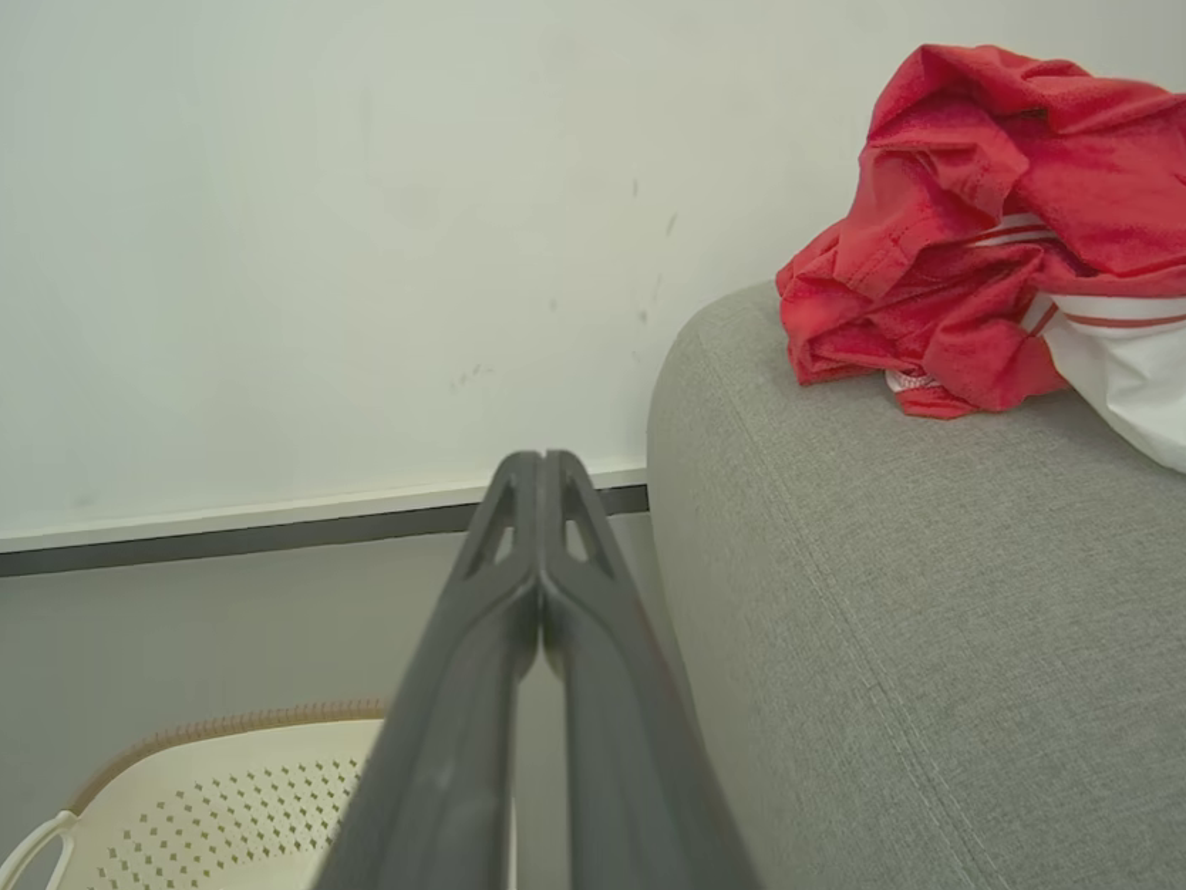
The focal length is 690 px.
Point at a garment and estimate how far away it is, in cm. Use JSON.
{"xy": [1043, 259], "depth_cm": 30.1}
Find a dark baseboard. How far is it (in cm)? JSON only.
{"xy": [626, 501], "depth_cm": 79.1}
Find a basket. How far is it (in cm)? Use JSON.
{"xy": [196, 828], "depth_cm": 50.7}
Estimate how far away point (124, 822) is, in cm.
46.6
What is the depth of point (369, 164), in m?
0.619
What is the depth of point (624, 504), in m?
0.790
